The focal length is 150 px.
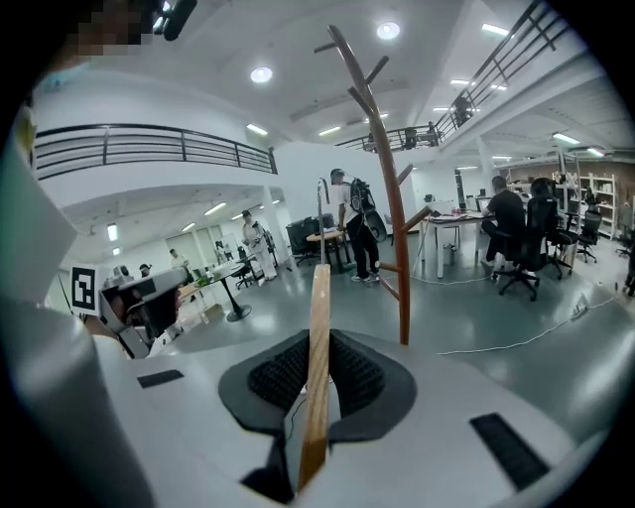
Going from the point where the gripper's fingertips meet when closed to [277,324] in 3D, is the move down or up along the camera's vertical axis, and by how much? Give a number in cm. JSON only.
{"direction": "down", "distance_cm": 83.7}

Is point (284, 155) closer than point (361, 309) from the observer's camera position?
No

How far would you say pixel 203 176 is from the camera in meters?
2.46

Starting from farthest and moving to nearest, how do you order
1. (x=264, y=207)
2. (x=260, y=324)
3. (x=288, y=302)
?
(x=264, y=207), (x=288, y=302), (x=260, y=324)

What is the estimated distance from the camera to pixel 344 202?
2.04m

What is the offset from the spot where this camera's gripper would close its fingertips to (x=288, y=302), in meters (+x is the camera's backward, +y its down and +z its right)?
(-2.208, 0.685, -0.514)

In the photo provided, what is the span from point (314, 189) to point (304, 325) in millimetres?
4048

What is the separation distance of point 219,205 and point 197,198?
91.2 centimetres

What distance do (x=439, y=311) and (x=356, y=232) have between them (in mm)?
1413

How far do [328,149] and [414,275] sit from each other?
423.8cm

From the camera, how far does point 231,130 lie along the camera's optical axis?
3.32 m

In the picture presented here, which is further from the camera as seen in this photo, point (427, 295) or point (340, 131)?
point (340, 131)

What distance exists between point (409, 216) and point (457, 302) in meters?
3.37

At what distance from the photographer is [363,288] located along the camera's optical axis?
2.13 meters

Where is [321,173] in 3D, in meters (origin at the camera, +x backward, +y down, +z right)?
(-4.277, -2.557, 0.035)

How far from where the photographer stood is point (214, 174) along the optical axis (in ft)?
8.81

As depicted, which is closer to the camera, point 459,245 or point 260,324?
point 260,324

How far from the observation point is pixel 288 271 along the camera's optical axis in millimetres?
3792

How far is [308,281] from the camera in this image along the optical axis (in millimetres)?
2896

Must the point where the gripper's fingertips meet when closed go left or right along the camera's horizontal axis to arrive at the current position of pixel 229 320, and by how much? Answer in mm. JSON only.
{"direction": "left", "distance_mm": 1441}

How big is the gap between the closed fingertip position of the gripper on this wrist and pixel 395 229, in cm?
33.5

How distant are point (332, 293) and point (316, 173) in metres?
3.79

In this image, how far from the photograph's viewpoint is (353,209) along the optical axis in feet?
6.44

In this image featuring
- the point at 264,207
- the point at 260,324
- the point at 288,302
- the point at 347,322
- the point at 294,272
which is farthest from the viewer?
the point at 264,207

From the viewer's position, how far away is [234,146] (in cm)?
332.3

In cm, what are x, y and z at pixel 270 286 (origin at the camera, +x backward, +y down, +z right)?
(-312.0, 65.4, -109.1)

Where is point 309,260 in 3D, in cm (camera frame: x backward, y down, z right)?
(-429.4, 12.7, -33.8)
